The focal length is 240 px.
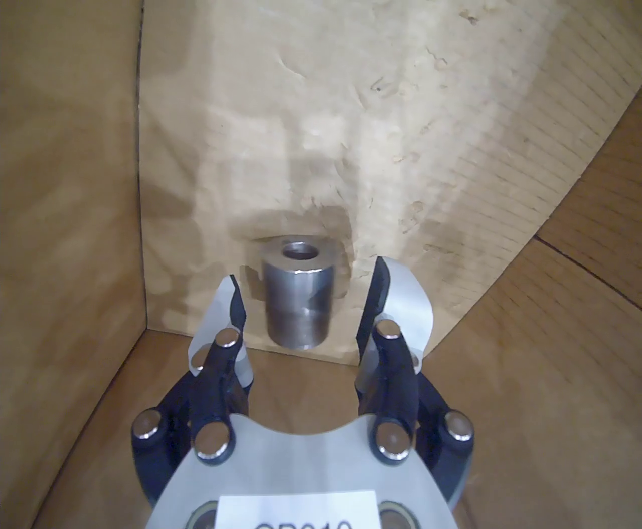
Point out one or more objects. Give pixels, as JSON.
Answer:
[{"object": "cardboard box", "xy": [75, 200]}, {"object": "short steel sleeve", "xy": [296, 311]}]

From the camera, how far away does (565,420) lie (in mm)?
123

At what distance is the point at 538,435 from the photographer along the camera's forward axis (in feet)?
0.433
